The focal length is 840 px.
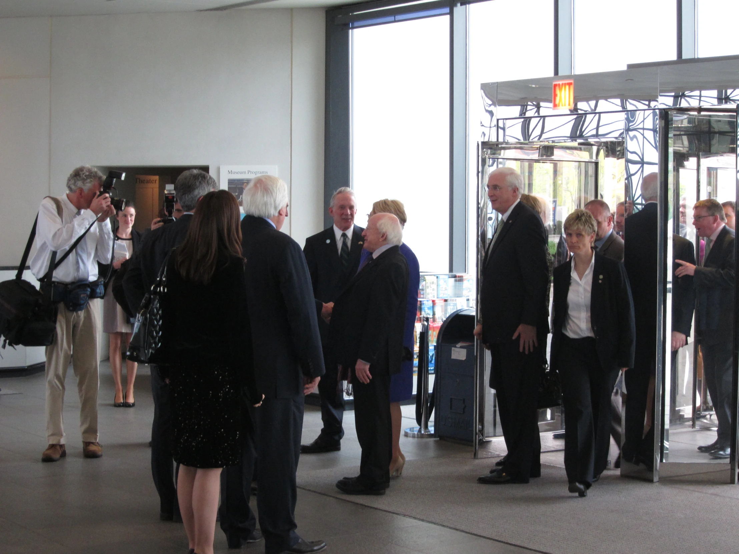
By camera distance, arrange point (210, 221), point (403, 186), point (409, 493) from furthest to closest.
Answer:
point (403, 186) > point (409, 493) > point (210, 221)

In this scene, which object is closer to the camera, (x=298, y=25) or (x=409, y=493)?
(x=409, y=493)

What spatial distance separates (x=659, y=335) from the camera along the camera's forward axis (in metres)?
4.90

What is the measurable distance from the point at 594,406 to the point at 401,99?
612 centimetres

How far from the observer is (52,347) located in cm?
527

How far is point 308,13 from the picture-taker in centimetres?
1050

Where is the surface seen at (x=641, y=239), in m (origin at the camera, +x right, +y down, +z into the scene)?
(1.62, -0.22, 4.98)

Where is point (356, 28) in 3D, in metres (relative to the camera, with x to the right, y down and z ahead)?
(-0.16, -3.10, 10.42)

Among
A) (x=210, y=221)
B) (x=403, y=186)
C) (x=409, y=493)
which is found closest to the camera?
(x=210, y=221)

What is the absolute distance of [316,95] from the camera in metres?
10.6

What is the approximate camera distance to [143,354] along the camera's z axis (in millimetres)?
3211

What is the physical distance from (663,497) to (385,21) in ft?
23.6

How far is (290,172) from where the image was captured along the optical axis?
1051cm

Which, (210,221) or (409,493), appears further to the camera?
(409,493)

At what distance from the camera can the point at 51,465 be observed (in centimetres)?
510

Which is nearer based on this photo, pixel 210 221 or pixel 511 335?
pixel 210 221

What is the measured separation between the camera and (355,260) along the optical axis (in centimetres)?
529

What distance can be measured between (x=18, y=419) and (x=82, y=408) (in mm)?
1588

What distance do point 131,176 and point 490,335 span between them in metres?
7.62

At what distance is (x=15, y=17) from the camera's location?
1038 cm

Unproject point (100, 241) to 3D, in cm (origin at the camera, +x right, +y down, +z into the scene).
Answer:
(-173, -23, 539)

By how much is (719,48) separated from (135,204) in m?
7.44

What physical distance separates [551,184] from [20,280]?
3.50 meters
